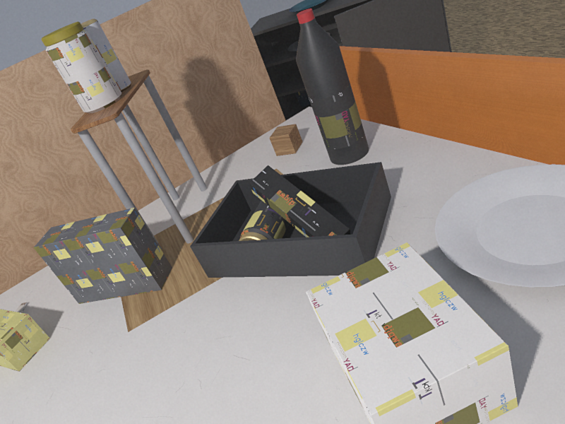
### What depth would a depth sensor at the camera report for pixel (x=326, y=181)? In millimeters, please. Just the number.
893

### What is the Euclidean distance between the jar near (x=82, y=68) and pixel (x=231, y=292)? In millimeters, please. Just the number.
462

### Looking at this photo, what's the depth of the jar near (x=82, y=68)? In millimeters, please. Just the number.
836

